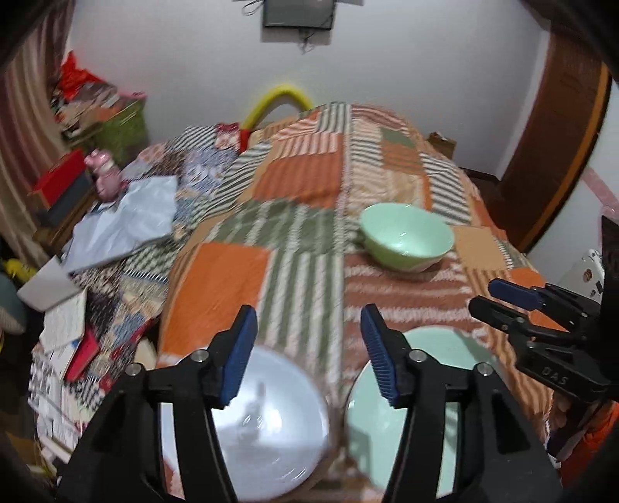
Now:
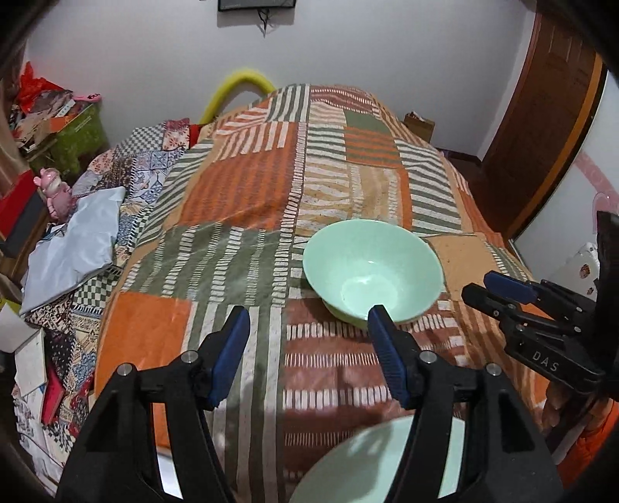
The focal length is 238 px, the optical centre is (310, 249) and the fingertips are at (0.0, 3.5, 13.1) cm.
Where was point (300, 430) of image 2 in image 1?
[359, 336]
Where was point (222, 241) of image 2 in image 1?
[291, 213]
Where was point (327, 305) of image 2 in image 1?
[375, 254]
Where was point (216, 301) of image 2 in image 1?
[290, 251]
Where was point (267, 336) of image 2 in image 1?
[332, 273]
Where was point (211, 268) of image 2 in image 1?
[285, 229]
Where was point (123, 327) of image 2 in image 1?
[206, 268]
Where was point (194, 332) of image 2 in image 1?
[273, 270]
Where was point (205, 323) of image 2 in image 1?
[283, 264]
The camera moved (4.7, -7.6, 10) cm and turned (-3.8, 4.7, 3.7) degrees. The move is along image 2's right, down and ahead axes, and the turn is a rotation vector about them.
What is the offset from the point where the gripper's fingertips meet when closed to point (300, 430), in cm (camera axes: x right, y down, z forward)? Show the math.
In image 1: (359, 336)
Lens distortion: too large to triangulate
Estimated depth ≈ 15.9 cm
Right of the camera ≈ -0.8 cm
Down from the camera ≈ 15.3 cm
From the fingertips = (right, down, depth) - fingertips = (-0.8, 15.3, 15.9) - (0.0, 3.5, 13.1) = (-0.8, 11.8, 2.8) cm
Between the fingers? no
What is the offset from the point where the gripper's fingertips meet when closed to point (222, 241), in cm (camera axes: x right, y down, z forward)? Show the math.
In image 1: (291, 213)
Lens distortion: too large to triangulate
Estimated depth ≈ 29.8 cm
Right of the camera ≈ -11.5 cm
Down from the camera ≈ -1.1 cm
From the fingertips = (right, down, depth) - fingertips = (-11.5, -1.1, 29.8) - (0.0, 3.5, 13.1) = (-11.5, -4.6, 16.7) cm
Between the fingers? no
